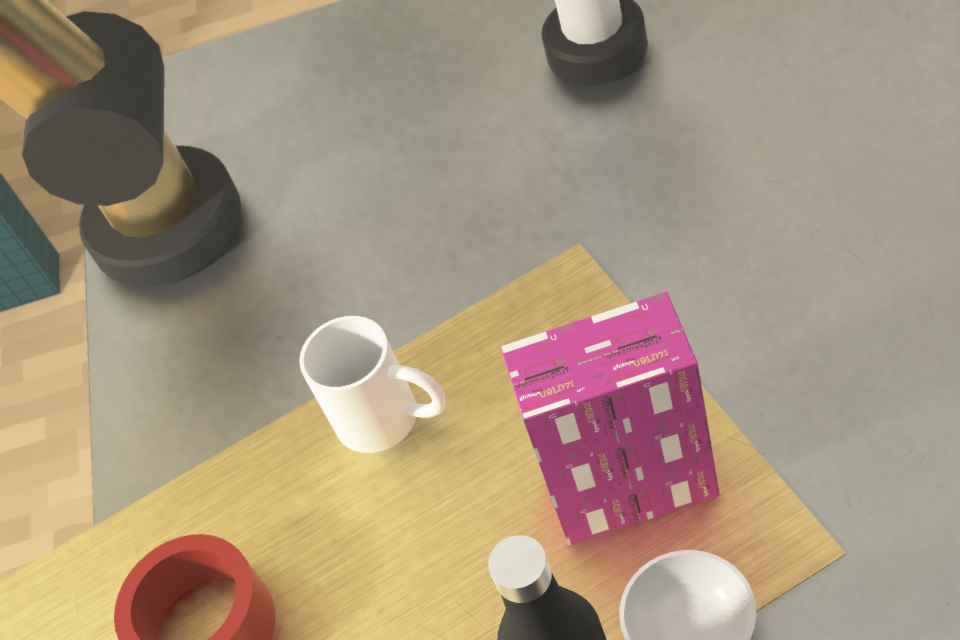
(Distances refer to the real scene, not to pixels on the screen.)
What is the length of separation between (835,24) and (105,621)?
780mm

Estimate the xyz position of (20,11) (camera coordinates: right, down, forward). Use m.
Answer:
(-0.338, -0.227, 1.031)

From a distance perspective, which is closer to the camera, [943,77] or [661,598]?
[661,598]

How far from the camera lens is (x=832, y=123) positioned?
1155 mm

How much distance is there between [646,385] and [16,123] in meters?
2.21

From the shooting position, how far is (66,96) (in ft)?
3.51

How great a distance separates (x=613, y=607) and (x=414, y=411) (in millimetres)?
213

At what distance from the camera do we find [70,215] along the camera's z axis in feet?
8.44

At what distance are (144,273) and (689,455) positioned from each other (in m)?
0.52

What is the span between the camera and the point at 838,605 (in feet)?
2.98

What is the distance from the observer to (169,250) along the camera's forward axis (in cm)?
118.5

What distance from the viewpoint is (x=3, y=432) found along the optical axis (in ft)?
7.54

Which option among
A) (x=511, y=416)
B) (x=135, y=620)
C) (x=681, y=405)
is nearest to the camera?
(x=681, y=405)

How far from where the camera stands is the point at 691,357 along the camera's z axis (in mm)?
847

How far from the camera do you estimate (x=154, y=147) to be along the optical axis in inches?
43.29

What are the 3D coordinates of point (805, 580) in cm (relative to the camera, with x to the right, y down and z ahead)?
(21.5, 17.2, 92.4)

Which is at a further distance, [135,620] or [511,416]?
[511,416]
